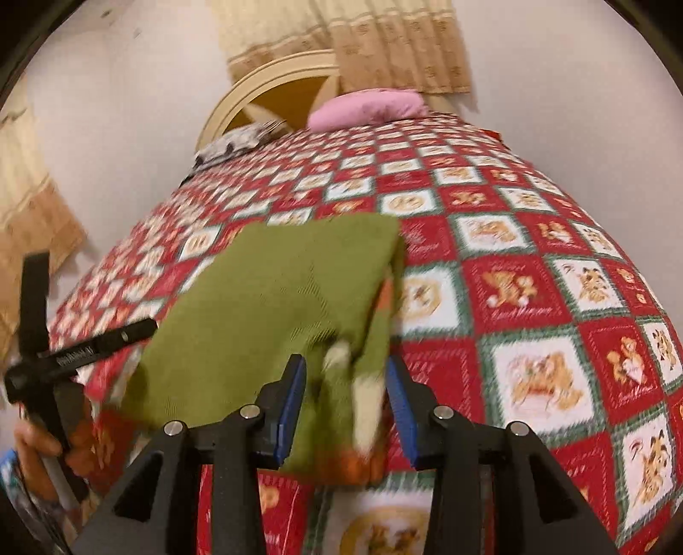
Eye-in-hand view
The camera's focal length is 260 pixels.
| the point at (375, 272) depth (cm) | 20.4 |
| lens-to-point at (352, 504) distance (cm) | 11.0 |
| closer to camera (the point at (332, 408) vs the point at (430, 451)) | point at (430, 451) |
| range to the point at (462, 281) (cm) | 21.7 |
